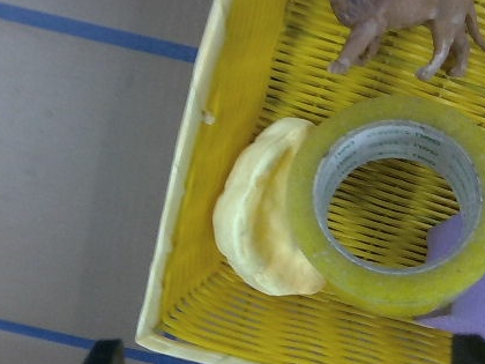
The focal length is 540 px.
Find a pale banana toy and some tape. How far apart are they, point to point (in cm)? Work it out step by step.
Pale banana toy: at (254, 238), depth ≈ 30.0 cm
Tape: at (420, 131), depth ≈ 27.4 cm
Offset across the image ≈ 10.3 cm
Depth offset = 30.0 − 27.4 = 2.6 cm
Straight-line distance = √(offset across the image² + depth offset²) = √(10.3² + 2.6²) = 10.6 cm
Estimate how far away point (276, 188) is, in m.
0.301
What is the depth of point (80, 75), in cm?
33.6
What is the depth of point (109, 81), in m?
0.336
